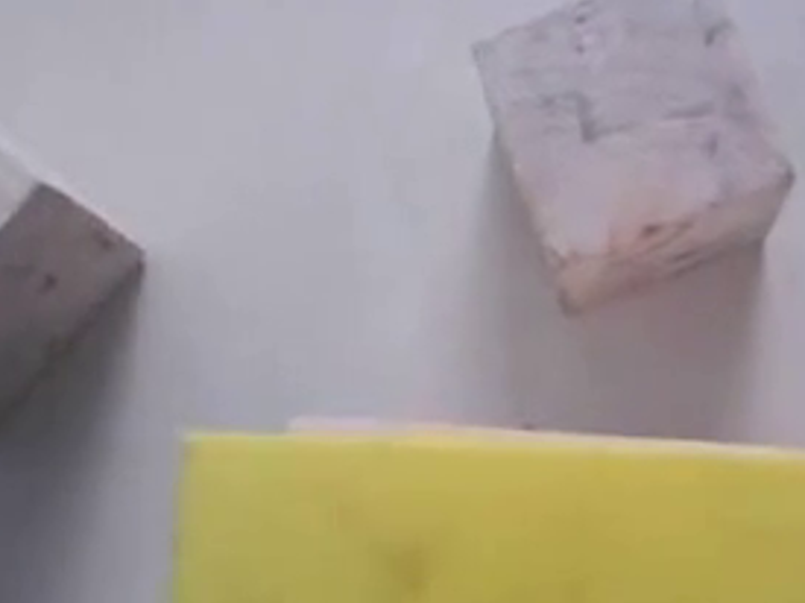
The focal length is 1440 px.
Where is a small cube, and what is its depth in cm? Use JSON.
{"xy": [642, 156], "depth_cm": 21.9}
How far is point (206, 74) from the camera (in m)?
0.269
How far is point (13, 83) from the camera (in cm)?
27.1
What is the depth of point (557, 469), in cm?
11.2
